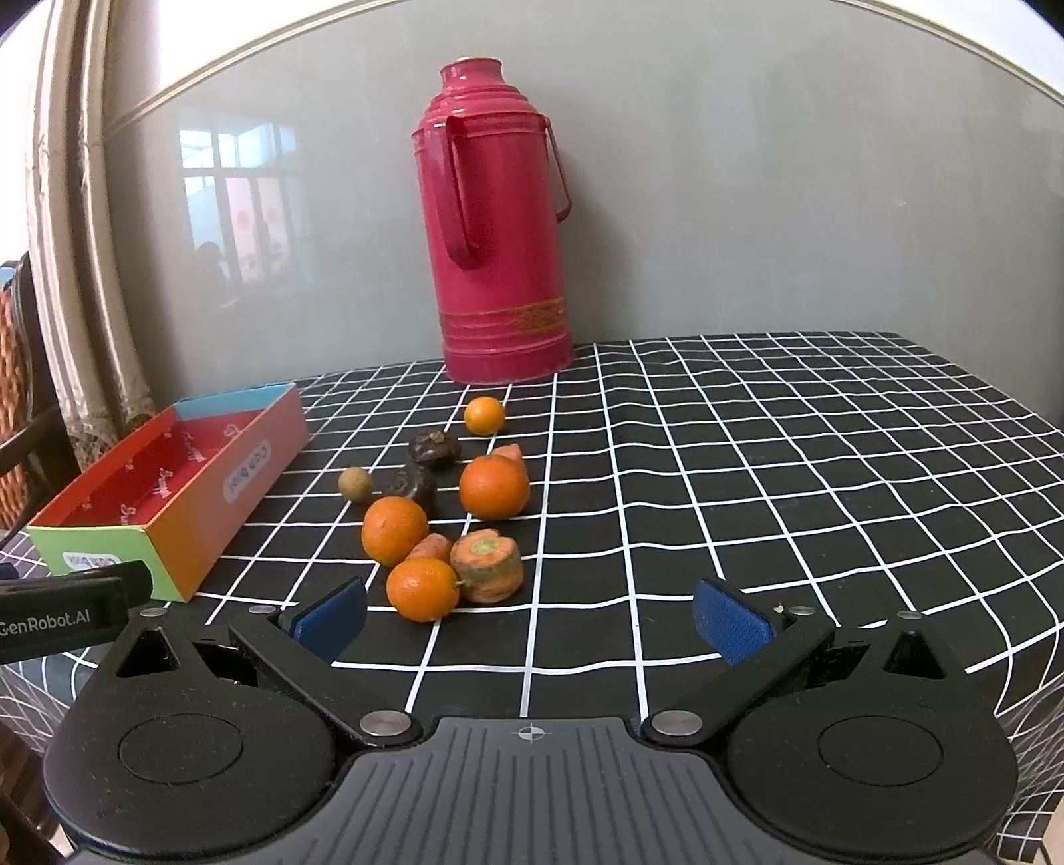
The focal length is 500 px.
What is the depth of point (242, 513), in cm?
32.2
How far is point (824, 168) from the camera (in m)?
0.50
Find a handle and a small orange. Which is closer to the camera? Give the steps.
Handle: pixel (437, 136), depth ≈ 37.7 cm
Small orange: pixel (393, 523), depth ≈ 25.2 cm
Compare the depths: 25.2 < 37.7
Closer: small orange
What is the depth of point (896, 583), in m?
0.20
